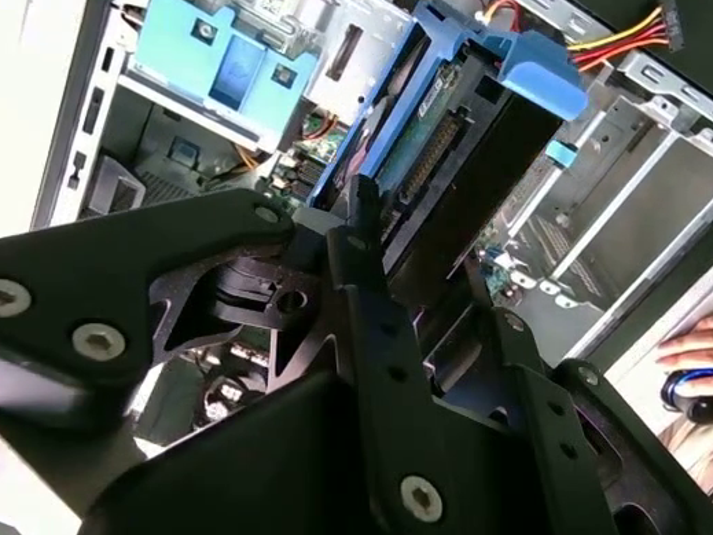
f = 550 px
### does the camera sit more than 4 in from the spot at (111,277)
Nope

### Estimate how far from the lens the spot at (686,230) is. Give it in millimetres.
306 mm

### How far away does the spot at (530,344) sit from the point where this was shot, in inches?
4.7 in

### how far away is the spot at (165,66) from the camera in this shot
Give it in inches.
10.7 in

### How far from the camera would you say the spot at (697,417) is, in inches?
20.9 in

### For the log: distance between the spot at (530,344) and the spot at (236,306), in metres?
0.065 m

